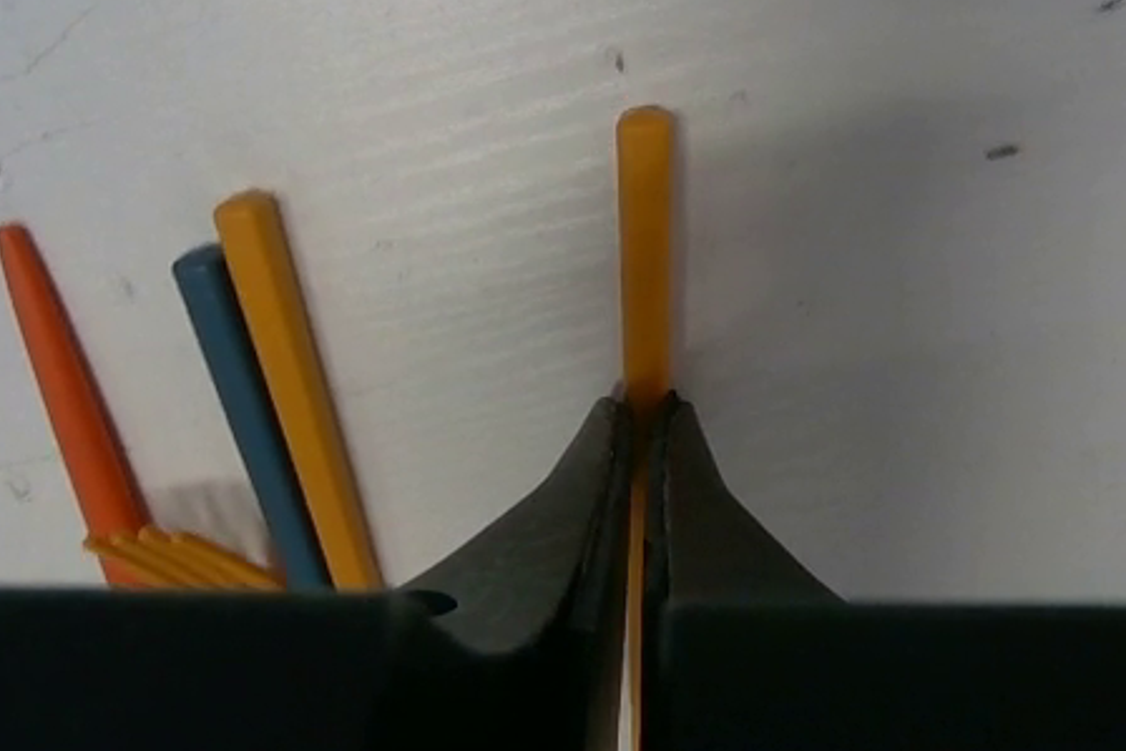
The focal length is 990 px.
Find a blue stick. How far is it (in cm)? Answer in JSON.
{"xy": [199, 270], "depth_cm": 13.8}
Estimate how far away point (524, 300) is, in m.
0.143
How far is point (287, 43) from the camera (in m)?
0.129
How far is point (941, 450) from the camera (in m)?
0.150
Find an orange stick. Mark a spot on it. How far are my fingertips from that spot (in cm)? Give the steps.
Where the fingertips would meet: at (647, 426), depth: about 14.9 cm
Orange stick: at (81, 425), depth: about 15.3 cm
Forward = object depth - fingertip depth = 15.3 - 14.9 = 0.4 cm
Right of the fingertips: about -8.9 cm
Down from the fingertips: about 0.1 cm
Total distance = sqrt(forward^2 + right^2 + down^2) = sqrt(0.4^2 + (-8.9)^2 + 0.1^2) = 8.9 cm
